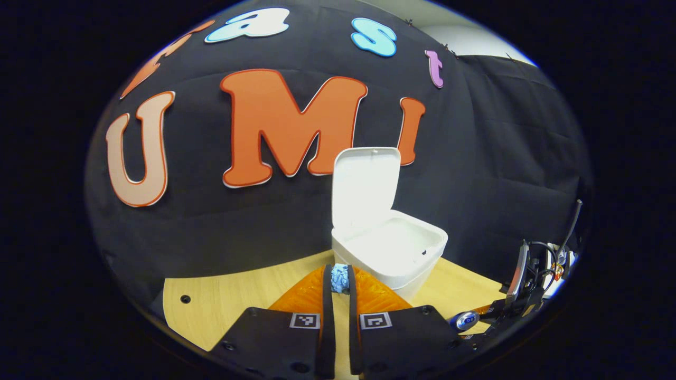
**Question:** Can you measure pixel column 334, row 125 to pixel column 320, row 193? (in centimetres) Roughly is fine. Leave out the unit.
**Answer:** 9

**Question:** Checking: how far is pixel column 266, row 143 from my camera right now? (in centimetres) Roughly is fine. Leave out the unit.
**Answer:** 13

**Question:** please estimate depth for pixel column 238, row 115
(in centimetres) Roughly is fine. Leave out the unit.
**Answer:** 11

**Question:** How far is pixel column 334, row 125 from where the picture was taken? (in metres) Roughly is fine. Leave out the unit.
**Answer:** 0.16

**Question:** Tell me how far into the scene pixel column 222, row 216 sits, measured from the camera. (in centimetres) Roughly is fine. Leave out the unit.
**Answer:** 14

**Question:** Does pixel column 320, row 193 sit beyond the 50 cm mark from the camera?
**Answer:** No

